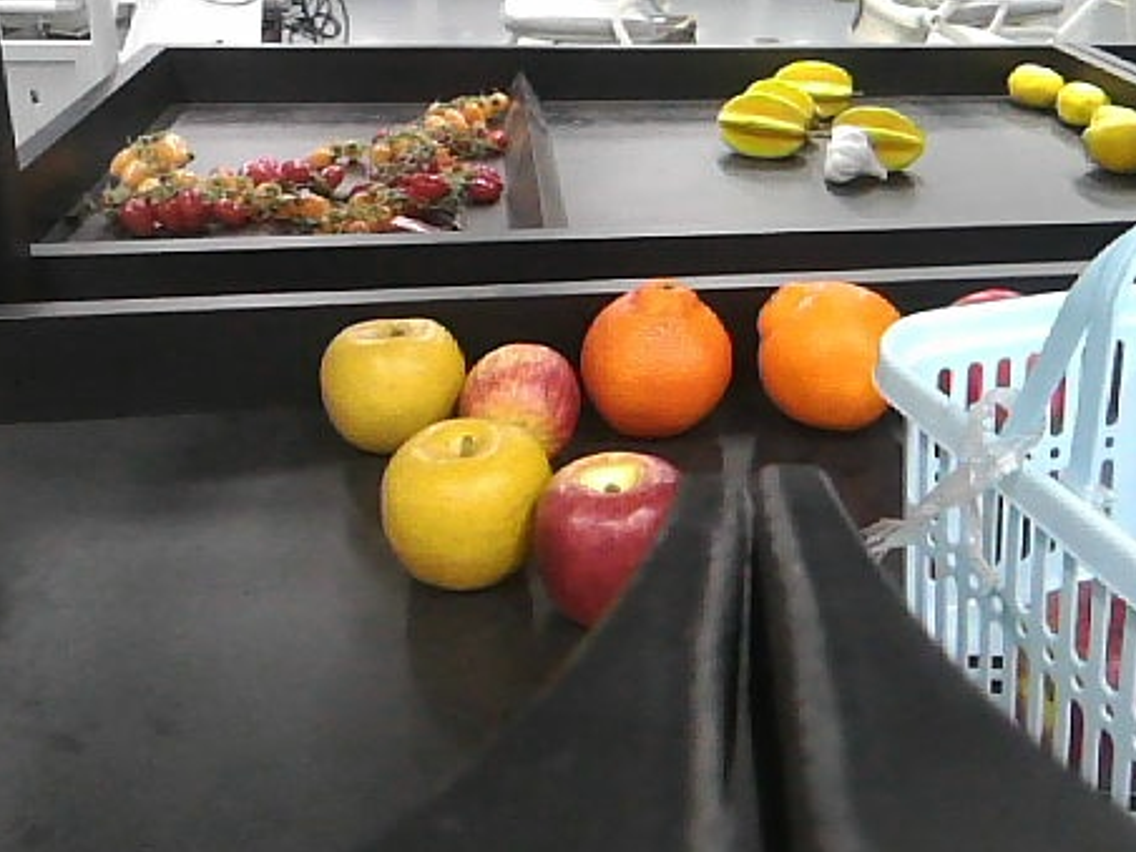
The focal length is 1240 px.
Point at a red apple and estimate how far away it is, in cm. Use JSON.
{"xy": [604, 508], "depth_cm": 56.7}
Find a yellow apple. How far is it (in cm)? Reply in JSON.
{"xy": [390, 370], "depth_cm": 71.0}
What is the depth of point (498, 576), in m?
0.602
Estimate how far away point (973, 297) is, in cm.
75.8
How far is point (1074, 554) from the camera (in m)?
0.415
